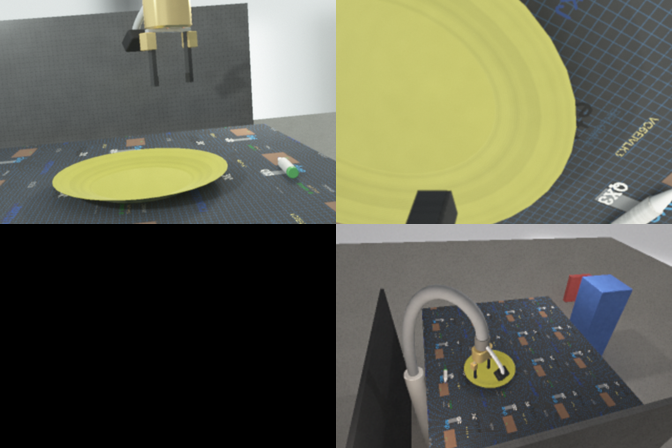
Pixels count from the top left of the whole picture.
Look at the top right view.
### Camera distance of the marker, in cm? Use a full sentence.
Along the camera's viewing axis, the marker is 32.6 cm out.

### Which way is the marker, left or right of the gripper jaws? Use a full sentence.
The marker lies to the gripper's right.

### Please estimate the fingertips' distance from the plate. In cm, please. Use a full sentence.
The gap between the jaw tips and the plate is about 17.5 cm.

